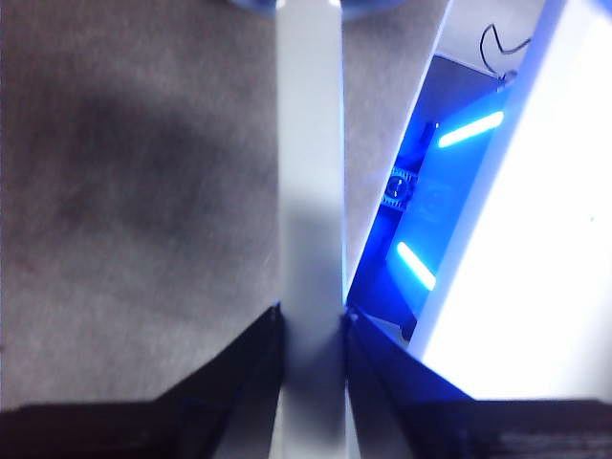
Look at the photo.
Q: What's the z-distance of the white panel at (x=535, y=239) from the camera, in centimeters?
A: It's 22.3 cm away.
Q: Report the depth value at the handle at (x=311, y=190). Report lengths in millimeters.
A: It's 113 mm away.
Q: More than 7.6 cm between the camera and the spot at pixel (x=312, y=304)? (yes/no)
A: Yes
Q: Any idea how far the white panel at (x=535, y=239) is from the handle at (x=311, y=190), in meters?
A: My estimate is 0.159 m.
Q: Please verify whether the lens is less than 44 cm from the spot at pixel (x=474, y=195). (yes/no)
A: Yes
